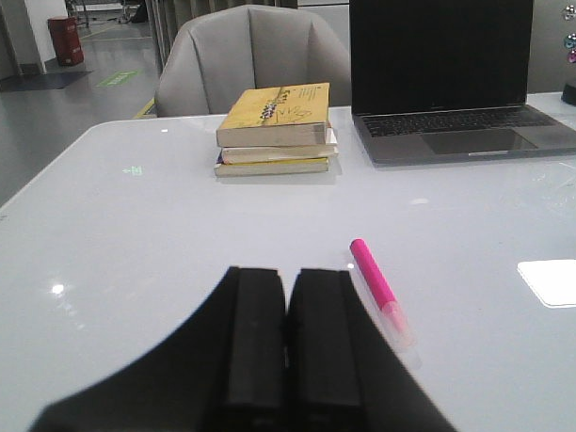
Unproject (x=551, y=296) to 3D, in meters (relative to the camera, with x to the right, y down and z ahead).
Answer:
(0.210, 0.064, 0.374)

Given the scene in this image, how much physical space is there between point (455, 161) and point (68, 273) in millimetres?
482

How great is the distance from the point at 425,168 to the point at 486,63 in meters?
0.301

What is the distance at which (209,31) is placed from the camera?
1.086 m

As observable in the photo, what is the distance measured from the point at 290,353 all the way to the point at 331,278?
0.026 metres

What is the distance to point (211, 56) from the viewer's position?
1.089 m

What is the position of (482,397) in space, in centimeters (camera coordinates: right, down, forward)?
(12.1, 11.3, 29.6)

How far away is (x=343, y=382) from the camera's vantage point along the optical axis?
2.97 inches

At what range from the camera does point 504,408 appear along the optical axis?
0.287 meters

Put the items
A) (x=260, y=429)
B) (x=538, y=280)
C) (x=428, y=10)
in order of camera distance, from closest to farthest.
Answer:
1. (x=260, y=429)
2. (x=538, y=280)
3. (x=428, y=10)

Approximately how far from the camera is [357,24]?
750 millimetres

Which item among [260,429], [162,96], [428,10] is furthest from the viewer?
[162,96]

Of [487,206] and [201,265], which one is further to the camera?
[487,206]

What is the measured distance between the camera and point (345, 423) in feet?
0.230

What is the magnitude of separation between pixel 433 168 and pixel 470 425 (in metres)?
0.381

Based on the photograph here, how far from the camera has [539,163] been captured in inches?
23.48

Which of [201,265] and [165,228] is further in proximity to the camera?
[165,228]

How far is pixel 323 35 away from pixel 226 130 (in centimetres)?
59.4

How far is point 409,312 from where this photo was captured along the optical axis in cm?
36.8

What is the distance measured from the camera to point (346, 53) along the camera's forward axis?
106.3 cm

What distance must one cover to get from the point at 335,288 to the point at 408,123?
0.680 meters

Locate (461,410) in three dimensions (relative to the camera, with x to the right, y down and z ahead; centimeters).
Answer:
(10.6, 11.8, 28.8)
